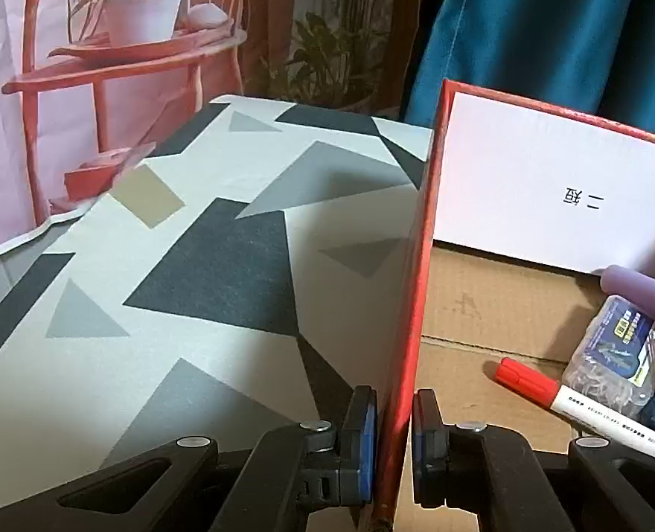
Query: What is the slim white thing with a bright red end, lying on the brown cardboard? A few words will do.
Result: A marker pen
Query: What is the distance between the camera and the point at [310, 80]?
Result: approx. 116.3 centimetres
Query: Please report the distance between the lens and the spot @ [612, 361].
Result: approx. 29.1 centimetres
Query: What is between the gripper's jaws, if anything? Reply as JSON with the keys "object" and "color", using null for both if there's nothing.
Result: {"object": "box wall", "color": "red"}
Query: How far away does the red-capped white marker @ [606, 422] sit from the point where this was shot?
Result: approx. 27.3 centimetres
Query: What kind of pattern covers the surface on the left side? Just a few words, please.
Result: Geometric shapes in grey, black, white and beige
